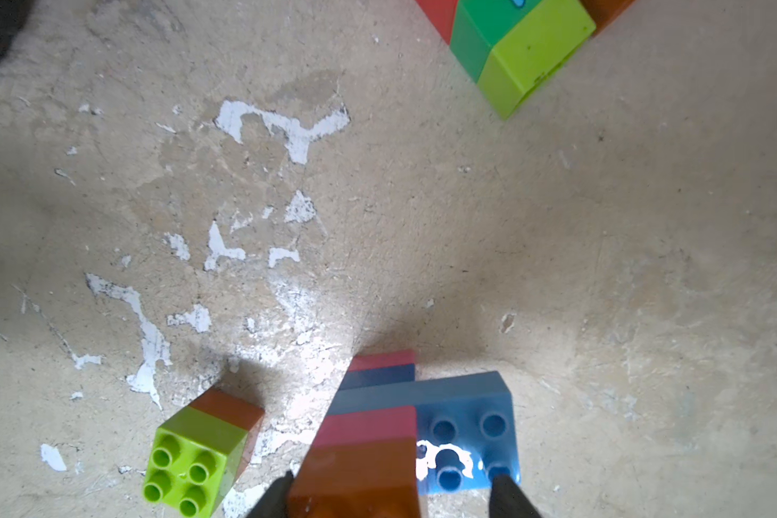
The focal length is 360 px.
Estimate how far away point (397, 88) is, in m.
0.161
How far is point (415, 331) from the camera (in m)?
0.176
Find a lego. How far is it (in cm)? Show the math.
Location: (549, 33)
Opposite edges: (513, 27), (554, 71)
Span in the image = sqrt((554 - 513)^2 + (71 - 27)^2) = 60 px
Real span ≈ 2.0 cm
Depth = focal length * real span / span in the image = 360 * 2.0 / 60 = 12.0 cm
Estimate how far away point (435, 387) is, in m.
0.128
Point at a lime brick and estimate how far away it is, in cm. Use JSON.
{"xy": [198, 444], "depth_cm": 15.0}
